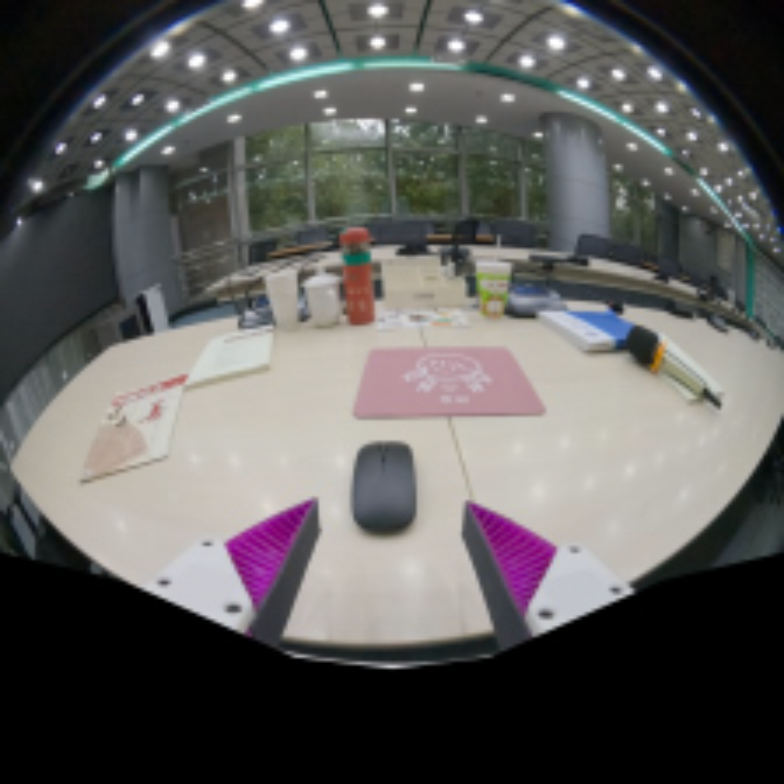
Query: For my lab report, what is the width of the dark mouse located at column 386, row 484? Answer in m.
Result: Around 0.053 meters.
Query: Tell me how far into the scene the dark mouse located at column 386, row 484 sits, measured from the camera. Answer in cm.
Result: Around 26.1 centimeters.
